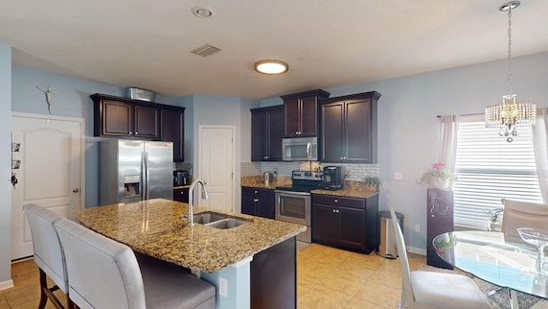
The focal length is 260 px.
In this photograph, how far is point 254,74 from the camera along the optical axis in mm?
3801

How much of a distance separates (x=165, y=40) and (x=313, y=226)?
3.25 metres

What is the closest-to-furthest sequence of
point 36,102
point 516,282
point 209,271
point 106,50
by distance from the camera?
point 209,271
point 516,282
point 106,50
point 36,102

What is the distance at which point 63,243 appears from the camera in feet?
5.28

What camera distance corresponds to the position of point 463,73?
343cm

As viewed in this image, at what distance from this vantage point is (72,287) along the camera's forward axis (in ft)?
5.67

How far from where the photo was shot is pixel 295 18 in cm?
225

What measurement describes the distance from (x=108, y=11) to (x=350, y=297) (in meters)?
3.37

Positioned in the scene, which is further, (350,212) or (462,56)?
(350,212)

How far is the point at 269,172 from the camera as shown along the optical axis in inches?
220

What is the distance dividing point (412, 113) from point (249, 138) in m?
3.06

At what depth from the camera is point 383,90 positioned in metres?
4.07

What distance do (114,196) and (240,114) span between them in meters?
2.62

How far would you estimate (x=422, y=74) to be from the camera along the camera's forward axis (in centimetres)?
373

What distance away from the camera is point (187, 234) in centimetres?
178

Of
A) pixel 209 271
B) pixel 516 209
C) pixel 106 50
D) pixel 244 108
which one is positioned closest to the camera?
pixel 209 271

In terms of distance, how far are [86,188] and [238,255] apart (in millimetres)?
3889

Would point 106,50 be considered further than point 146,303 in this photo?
Yes

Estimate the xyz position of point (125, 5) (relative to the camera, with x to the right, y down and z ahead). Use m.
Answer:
(-1.17, -1.17, 2.08)

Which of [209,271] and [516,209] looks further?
[516,209]

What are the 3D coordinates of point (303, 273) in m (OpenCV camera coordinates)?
(0.35, 1.42, 3.11)

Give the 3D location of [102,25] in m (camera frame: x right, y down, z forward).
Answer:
(-1.56, -1.17, 2.41)

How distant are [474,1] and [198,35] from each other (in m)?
2.37
